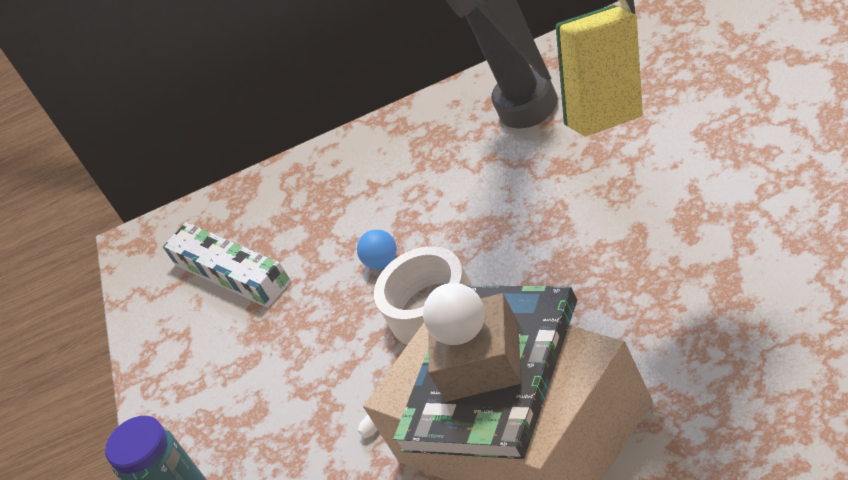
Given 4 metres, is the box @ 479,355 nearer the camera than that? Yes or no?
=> Yes.
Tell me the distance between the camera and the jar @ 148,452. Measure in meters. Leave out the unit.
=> 1.84
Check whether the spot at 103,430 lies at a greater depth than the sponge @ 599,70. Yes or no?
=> Yes.
